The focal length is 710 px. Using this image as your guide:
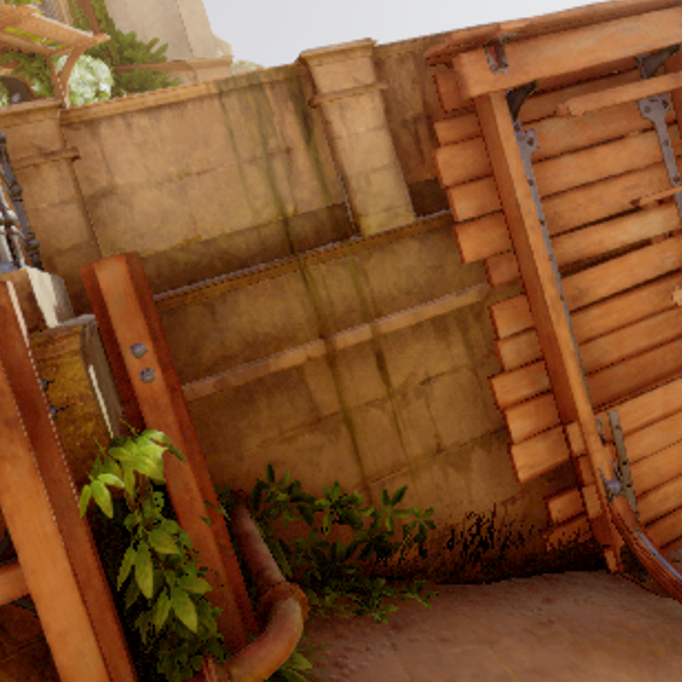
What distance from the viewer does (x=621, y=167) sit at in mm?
6043

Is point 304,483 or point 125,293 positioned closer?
point 125,293

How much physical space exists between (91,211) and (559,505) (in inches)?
174

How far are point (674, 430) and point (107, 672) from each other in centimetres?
485

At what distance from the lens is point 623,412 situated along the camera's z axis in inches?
231

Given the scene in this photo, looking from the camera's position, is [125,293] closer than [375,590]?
Yes

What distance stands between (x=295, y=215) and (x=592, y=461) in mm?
3118

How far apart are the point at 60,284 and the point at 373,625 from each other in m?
3.17

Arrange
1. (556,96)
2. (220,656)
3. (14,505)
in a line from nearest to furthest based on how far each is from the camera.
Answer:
(14,505)
(220,656)
(556,96)

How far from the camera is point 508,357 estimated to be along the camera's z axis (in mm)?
5845

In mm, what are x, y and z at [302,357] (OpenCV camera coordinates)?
(-272, 107, 5412)

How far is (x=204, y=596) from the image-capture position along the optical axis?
333 centimetres

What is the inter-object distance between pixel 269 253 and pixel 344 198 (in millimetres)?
755

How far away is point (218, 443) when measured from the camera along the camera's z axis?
5400mm

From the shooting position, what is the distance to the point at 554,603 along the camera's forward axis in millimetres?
5500

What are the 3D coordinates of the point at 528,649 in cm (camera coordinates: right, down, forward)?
(130, 209, 495)

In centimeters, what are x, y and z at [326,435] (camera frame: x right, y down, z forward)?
(-9, 71, 562)

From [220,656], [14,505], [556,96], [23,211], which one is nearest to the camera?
[14,505]

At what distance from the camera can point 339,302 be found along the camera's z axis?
18.3 feet

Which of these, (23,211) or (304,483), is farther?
(304,483)

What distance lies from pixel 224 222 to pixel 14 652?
3.10 metres

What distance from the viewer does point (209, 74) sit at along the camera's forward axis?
55.8 feet

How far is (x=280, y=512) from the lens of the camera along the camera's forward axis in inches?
218
